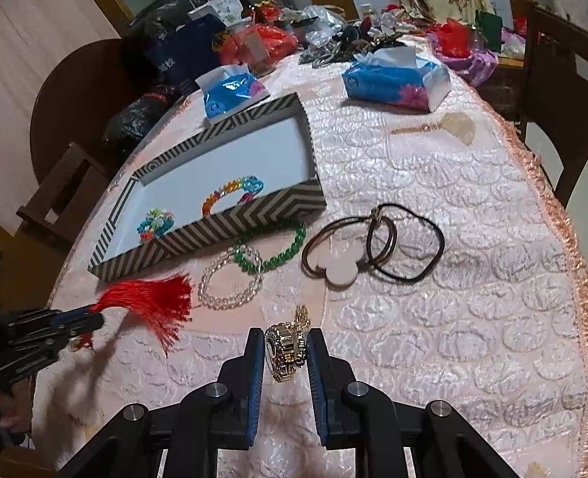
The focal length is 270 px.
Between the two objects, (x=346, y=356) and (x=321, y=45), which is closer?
(x=346, y=356)

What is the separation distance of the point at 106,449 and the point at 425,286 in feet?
0.63

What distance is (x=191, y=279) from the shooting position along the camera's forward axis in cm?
25.8

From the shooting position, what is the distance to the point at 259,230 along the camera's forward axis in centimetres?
26.3

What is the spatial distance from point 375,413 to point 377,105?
1.249 feet

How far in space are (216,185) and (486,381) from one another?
35.2 cm

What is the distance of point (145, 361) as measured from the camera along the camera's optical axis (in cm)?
21.6

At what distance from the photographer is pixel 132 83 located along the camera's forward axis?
1.11 metres

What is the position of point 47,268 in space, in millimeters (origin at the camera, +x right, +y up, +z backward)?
(-826, -71, -638)

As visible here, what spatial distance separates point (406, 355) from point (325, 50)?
0.68m

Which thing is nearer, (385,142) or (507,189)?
(507,189)

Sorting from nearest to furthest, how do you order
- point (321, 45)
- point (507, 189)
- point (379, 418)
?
1. point (379, 418)
2. point (507, 189)
3. point (321, 45)

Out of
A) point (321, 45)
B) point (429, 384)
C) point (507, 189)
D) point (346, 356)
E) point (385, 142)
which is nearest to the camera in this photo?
point (429, 384)

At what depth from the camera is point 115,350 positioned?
239 millimetres

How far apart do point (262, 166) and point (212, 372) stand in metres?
0.24

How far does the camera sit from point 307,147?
1.052ft

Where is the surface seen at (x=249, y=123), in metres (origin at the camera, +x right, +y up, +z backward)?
(-0.067, 0.184, -0.399)

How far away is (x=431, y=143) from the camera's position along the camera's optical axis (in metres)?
0.26

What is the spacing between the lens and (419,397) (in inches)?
5.15

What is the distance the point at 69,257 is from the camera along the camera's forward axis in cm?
45.7

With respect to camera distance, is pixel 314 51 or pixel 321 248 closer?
pixel 321 248

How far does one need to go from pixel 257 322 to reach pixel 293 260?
0.194ft

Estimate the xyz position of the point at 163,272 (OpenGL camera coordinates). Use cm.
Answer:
(-14.7, -3.6, -28.3)
